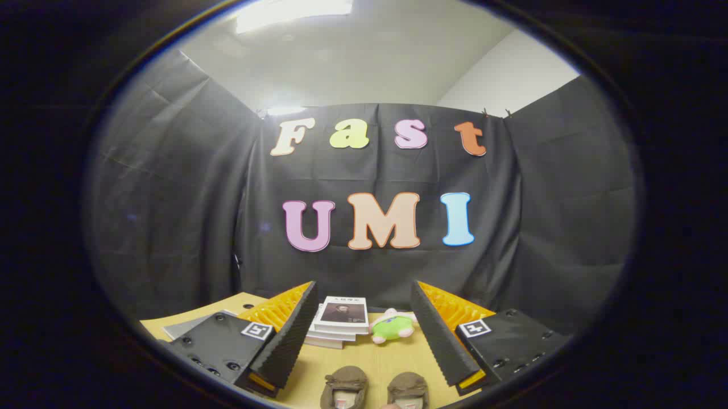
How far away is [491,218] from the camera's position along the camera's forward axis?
84.9cm

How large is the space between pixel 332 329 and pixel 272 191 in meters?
0.927

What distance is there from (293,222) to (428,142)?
94.7cm

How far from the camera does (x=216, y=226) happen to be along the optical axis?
80.1cm

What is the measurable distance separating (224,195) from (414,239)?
3.702 ft

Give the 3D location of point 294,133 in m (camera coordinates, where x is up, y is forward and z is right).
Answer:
(0.617, 1.108, -0.508)

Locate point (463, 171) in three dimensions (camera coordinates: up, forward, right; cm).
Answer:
(26.4, 94.7, 54.4)

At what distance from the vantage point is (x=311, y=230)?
38.12 inches

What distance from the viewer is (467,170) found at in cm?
94.5

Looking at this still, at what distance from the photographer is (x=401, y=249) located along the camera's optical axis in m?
0.912

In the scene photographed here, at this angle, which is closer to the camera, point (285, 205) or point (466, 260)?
point (466, 260)

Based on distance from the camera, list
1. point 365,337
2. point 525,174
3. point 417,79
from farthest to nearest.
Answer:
point 417,79 > point 525,174 > point 365,337

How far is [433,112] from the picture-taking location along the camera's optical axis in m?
1.050

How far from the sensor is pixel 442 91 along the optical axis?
212.2 cm

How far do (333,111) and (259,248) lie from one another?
3.756 ft

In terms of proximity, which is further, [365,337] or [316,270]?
[316,270]

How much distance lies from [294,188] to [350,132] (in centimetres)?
52.0

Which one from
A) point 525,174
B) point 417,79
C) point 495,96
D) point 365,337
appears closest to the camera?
point 365,337

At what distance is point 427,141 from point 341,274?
0.990 metres

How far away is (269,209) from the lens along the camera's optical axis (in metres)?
0.997

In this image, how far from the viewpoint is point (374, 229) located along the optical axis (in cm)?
93.7

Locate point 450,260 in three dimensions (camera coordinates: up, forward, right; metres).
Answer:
(-0.285, 0.855, 0.417)

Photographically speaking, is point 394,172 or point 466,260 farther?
point 394,172
